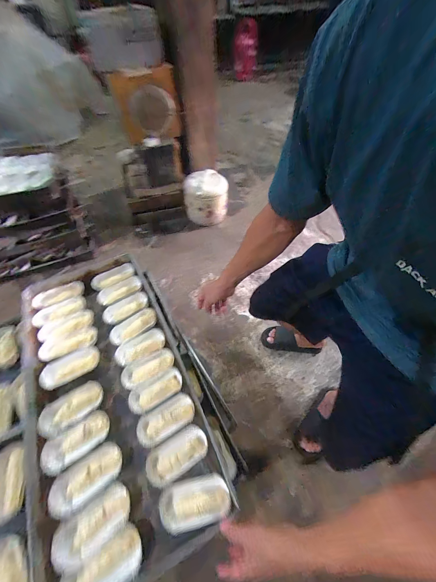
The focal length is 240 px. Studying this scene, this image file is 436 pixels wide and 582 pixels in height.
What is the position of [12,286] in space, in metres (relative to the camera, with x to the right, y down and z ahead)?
(-1.136, -0.026, 1.320)

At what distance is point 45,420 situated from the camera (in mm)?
588

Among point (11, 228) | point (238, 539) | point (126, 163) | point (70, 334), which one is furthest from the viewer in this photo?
point (126, 163)

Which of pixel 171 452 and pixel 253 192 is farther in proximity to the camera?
pixel 253 192

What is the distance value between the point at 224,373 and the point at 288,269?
54.1 cm

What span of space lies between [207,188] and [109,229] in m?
0.656

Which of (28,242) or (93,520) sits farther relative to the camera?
(28,242)

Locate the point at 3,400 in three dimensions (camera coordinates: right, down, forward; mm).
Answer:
(-598, 305, 665)

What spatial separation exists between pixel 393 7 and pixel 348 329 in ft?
1.634

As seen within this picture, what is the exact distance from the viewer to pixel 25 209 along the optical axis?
1055mm

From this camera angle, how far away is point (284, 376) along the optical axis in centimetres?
99.0

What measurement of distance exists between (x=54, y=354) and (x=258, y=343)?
30.12 inches

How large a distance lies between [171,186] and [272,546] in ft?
4.942

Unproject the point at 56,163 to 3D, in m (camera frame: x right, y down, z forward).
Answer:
(-0.813, -0.640, 1.200)

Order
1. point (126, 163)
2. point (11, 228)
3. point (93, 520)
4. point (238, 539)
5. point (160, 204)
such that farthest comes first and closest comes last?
point (126, 163) > point (160, 204) > point (11, 228) > point (93, 520) > point (238, 539)

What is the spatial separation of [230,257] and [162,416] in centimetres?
93.4

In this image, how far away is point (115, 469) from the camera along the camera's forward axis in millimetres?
537

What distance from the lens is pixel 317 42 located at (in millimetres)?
211

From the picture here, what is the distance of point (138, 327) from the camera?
0.758m

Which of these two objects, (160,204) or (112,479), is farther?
(160,204)

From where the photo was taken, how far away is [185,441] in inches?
22.47

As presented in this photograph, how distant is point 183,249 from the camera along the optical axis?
4.870 feet

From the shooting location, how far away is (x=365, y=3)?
0.173 meters
